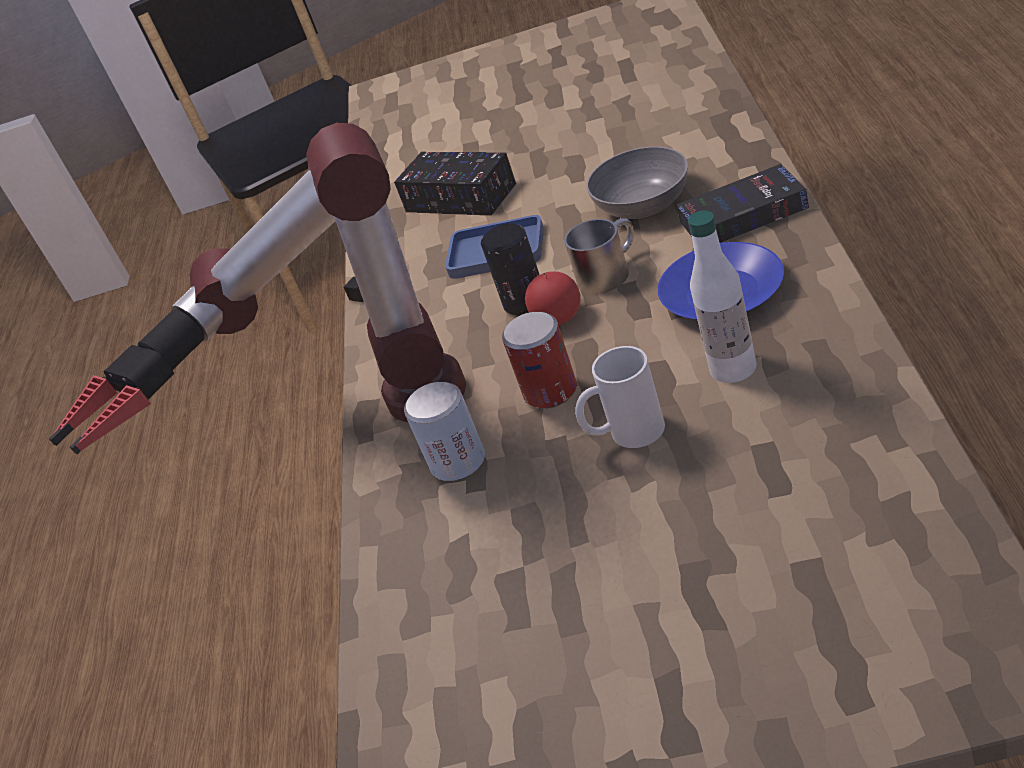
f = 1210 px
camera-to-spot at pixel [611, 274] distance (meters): 1.73
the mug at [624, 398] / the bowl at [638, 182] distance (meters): 0.60
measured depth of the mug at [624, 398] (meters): 1.44
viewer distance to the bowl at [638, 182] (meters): 1.93
